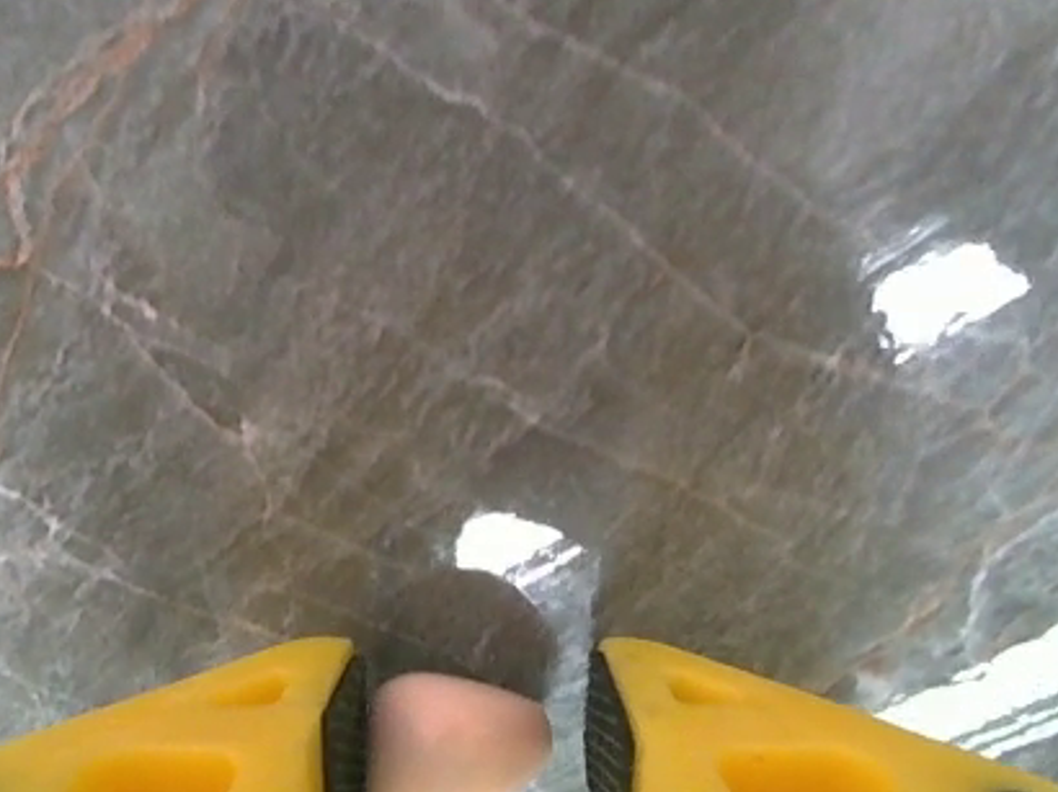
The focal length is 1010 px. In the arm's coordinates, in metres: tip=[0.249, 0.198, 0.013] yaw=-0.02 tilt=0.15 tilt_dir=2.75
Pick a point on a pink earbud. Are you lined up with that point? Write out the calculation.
Pink earbud: at (445, 739)
Spot straight below the gripper: (478, 683)
Error right in the picture ≈ -0.002 m
Error up in the picture ≈ 0.000 m
Picture right, in the arm's axes = (cos(yaw), sin(yaw)) = (cos(-0.02), sin(-0.02)) = (1.000, -0.020)
Picture up, in the arm's axes = (-sin(yaw), cos(yaw)) = (0.020, 1.000)
Move = error right × picture right + error up × picture up = -0.002 × (1.000, -0.020) + 0.000 × (0.020, 1.000) = (-0.002, 0.000) m
New position = tip + move = (0.249, 0.198) + (-0.002, 0.000) = (0.247, 0.198) m
Distance to move = √((-0.002)² + 0.000²) = 0.002 m
Lined up (within 0.02 m)? 0.002 < 0.02, so yes
